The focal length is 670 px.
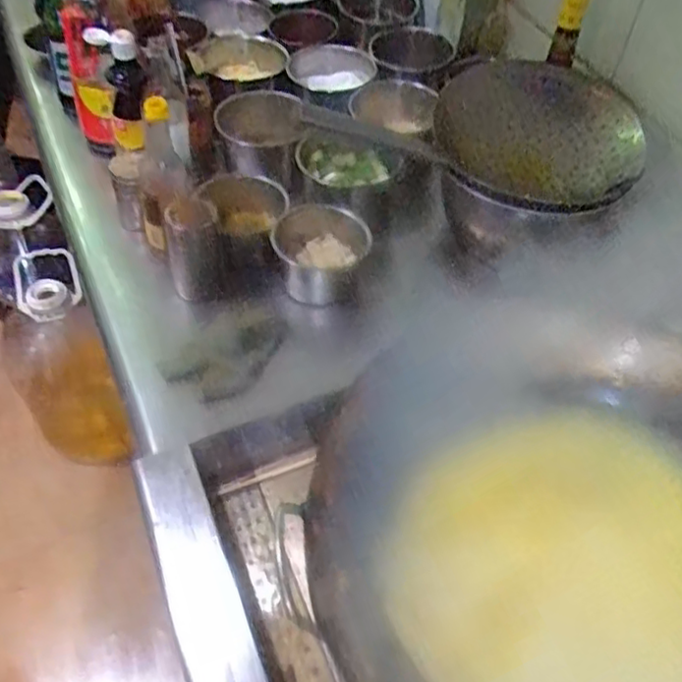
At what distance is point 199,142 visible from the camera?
112.9 cm

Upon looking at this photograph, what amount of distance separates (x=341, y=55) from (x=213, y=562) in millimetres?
864

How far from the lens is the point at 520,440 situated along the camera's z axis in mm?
644

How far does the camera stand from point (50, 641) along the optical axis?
1408 millimetres

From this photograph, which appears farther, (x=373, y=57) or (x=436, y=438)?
(x=373, y=57)

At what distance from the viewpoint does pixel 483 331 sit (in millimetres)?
905

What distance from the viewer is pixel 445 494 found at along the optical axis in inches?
23.59

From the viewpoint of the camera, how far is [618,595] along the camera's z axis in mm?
570

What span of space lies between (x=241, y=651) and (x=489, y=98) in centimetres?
82.9

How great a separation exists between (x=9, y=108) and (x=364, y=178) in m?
0.716

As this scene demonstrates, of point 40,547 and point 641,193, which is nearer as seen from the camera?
point 641,193

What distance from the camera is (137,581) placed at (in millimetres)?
1477

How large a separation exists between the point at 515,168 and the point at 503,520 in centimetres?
54.0

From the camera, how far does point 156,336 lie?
91.2cm

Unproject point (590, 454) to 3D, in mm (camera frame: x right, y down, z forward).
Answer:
(241, 110, 646)

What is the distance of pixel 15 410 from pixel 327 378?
3.520 feet

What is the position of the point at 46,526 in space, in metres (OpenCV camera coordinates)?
(-0.681, 0.429, 1.545)

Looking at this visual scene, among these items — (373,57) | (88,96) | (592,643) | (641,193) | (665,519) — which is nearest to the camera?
(592,643)

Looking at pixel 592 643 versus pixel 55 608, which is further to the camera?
pixel 55 608

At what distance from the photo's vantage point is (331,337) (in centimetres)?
87.2

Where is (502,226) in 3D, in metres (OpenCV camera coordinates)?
(0.216, -0.153, 0.891)

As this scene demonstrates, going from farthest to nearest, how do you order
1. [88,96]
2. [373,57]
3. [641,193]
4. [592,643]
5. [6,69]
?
[373,57], [6,69], [88,96], [641,193], [592,643]

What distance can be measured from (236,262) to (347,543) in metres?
0.477
